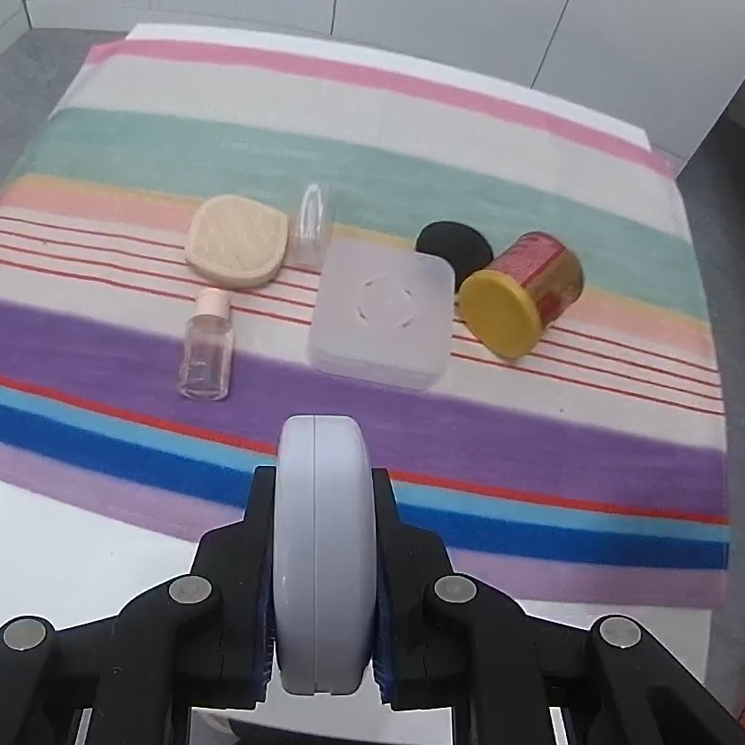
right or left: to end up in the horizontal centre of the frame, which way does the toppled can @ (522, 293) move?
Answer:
Left
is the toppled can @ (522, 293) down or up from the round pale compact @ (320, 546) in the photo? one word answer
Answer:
Up
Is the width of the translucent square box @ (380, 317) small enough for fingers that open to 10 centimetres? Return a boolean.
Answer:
True
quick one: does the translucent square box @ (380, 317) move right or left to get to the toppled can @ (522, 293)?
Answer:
Right
